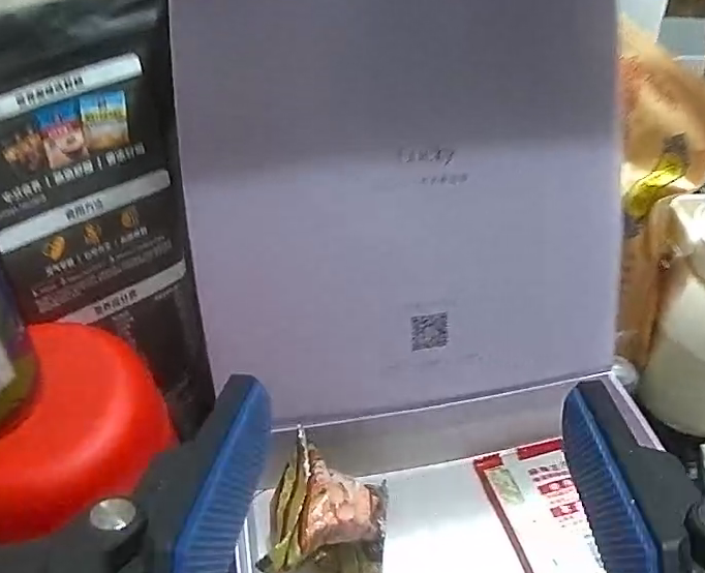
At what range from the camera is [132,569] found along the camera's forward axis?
73mm

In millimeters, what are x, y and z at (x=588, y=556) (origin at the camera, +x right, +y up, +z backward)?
(123, -149, -305)

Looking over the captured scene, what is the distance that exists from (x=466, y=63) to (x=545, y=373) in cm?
17.5

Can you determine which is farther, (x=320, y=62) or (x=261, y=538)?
(x=261, y=538)

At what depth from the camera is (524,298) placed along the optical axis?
32.5cm

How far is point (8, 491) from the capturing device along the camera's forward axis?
0.626ft

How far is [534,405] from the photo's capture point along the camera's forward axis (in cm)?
35.4

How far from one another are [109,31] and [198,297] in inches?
5.15

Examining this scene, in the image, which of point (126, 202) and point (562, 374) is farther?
point (562, 374)

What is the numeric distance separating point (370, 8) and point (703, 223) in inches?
8.53

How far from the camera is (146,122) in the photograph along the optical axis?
270 millimetres

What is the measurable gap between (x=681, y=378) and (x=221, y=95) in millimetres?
305

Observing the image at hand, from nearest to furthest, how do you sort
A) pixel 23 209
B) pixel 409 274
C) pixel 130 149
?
1. pixel 23 209
2. pixel 130 149
3. pixel 409 274

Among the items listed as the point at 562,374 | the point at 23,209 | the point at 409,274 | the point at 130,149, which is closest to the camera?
the point at 23,209

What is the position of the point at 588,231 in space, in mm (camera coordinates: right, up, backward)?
(125, 28, -319)

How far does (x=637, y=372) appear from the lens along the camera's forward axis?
370 mm

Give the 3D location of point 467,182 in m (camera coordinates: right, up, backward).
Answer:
(0.056, 0.050, -0.301)

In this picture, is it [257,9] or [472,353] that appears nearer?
[257,9]

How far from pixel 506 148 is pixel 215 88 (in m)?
0.142

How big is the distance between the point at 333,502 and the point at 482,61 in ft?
0.716

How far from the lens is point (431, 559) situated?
12.68 inches

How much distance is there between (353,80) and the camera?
27.9 cm

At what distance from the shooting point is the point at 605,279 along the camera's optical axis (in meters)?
0.330
